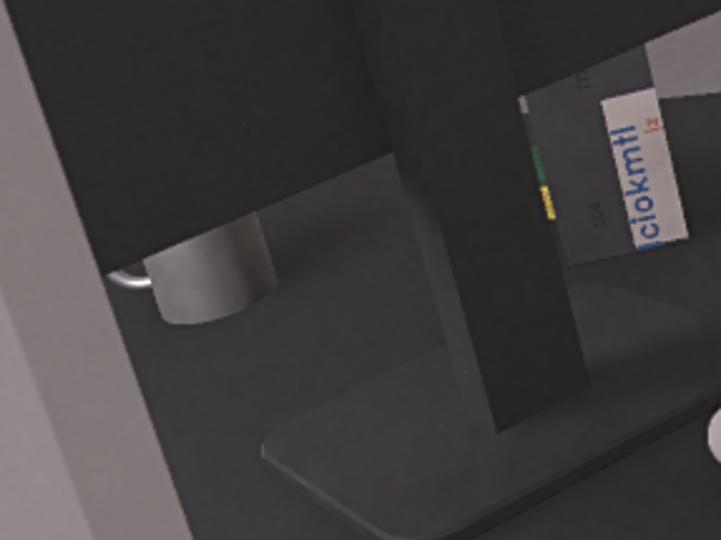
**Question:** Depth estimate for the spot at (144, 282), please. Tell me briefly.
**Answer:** The depth is 1.052 metres.

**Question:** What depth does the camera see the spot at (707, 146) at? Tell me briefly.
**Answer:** About 1.063 metres.

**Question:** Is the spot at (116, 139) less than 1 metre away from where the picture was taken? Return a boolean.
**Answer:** true

